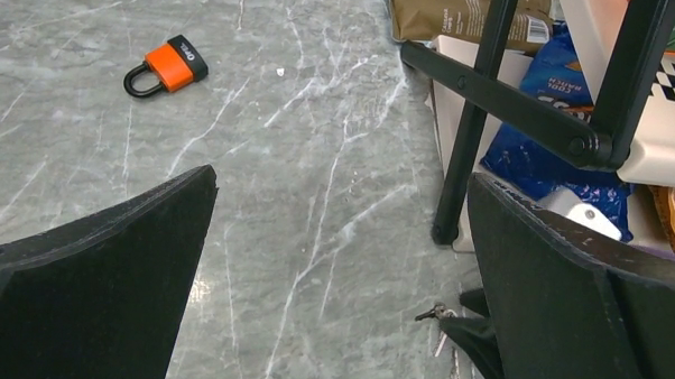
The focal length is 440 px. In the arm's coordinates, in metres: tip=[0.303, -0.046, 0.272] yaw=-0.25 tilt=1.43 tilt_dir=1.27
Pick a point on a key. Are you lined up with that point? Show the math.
Key: at (454, 359)
Spot straight below the gripper: (246, 299)
Gap right in the picture ≈ 0.192 m
Gap up in the picture ≈ -0.039 m
Picture right, in the arm's axes = (cos(yaw), sin(yaw)) = (cos(-0.25), sin(-0.25)) = (0.969, -0.247)
Picture up, in the arm's axes = (-sin(yaw), cos(yaw)) = (0.247, 0.969)
Move = gap right × picture right + gap up × picture up = 0.192 × (0.969, -0.247) + (-0.039) × (0.247, 0.969) = (0.176, -0.085) m
Target = tip + move = (0.303, -0.046) + (0.176, -0.085) = (0.479, -0.131) m
Distance to move = √(0.176² + (-0.085)²) = 0.195 m
Lined up (within 0.02 m)? 0.195 ≥ 0.02, so no
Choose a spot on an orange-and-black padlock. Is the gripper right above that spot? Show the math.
Orange-and-black padlock: at (175, 62)
Spot straight below the gripper: (246, 299)
Gap right in the picture ≈ -0.099 m
Gap up in the picture ≈ 0.200 m
Picture right, in the arm's axes = (cos(yaw), sin(yaw)) = (cos(-0.25), sin(-0.25)) = (0.969, -0.247)
Picture up, in the arm's axes = (-sin(yaw), cos(yaw)) = (0.247, 0.969)
Move = gap right × picture right + gap up × picture up = -0.099 × (0.969, -0.247) + 0.200 × (0.247, 0.969) = (-0.047, 0.218) m
Target = tip + move = (0.303, -0.046) + (-0.047, 0.218) = (0.256, 0.172) m
Distance to move = √((-0.047)² + 0.218²) = 0.223 m
Lined up (within 0.02 m)? 0.223 ≥ 0.02, so no
